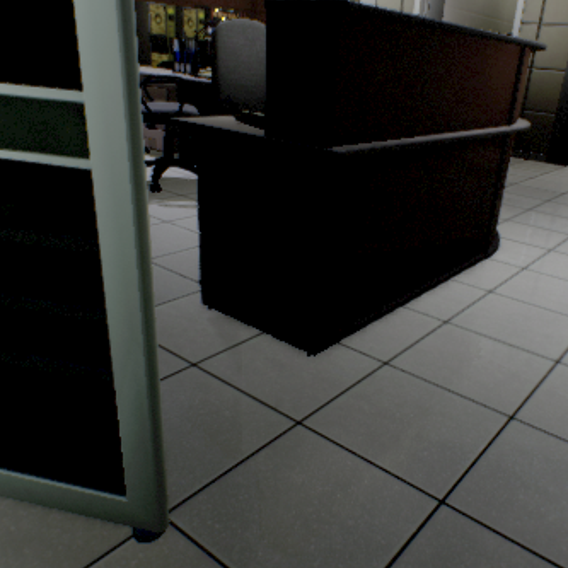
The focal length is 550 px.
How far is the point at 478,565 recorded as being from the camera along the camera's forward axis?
3.96 ft

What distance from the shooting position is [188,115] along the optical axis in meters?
4.17

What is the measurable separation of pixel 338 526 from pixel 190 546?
350 mm

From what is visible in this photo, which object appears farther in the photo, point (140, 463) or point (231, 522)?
point (231, 522)

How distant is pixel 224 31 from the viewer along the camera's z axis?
309 cm

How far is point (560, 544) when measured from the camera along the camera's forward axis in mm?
1254

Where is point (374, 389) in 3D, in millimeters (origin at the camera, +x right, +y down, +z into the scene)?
(323, 372, 1874)

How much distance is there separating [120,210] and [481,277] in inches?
92.9

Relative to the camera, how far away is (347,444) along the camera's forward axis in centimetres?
160

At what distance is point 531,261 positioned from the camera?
318 centimetres

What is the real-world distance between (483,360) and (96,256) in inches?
61.2

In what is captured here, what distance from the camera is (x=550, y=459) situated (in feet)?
5.05

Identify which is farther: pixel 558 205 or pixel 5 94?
pixel 558 205

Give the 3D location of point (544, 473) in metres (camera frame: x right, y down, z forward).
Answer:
(0.76, 0.55, 1.49)

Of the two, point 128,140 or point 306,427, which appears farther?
point 306,427

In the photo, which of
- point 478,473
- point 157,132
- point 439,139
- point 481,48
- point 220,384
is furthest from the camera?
point 157,132

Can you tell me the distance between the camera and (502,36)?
2359 millimetres

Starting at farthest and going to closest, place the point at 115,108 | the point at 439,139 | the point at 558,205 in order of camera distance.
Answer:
the point at 558,205 > the point at 439,139 > the point at 115,108

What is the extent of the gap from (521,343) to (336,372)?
85 centimetres

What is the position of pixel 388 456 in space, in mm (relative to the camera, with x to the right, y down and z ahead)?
(309, 505, 1556)

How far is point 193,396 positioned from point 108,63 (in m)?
1.16

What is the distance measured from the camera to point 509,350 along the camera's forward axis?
7.06ft

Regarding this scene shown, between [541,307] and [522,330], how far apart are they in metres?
0.32
